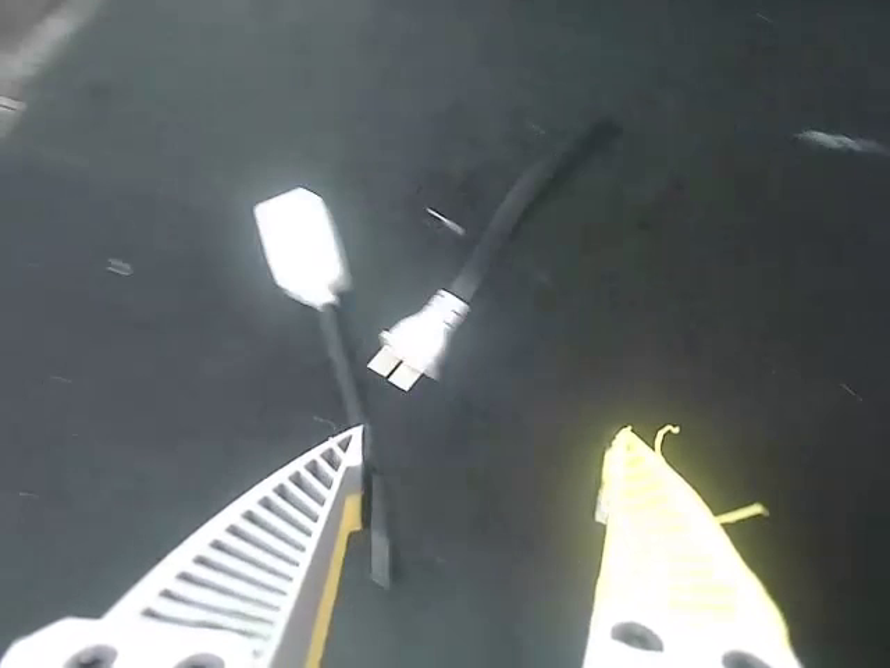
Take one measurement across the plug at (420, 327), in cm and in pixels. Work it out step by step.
Physical size: about 4.8 cm
Edge pixels: (394, 384), (438, 291)
Size in pixels = sqrt((438 - 394)^2 + (384 - 291)^2) = 103 px
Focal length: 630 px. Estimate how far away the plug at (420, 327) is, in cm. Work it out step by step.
Distance = focal length * physical size / size in pixels = 630 * 4.8 / 103 = 29.4 cm
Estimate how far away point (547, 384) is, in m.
0.278
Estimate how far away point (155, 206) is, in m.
0.361
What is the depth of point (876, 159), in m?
0.282
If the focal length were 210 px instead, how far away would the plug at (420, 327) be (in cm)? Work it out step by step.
Distance = focal length * physical size / size in pixels = 210 * 4.8 / 103 = 9.8 cm
